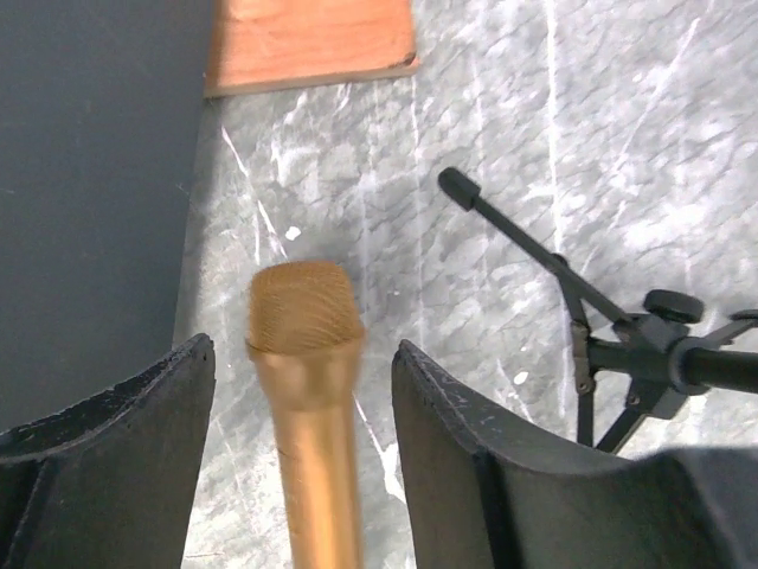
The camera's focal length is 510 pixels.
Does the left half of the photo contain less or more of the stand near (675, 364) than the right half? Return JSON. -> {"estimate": "less"}
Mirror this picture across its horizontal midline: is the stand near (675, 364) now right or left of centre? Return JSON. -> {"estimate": "right"}
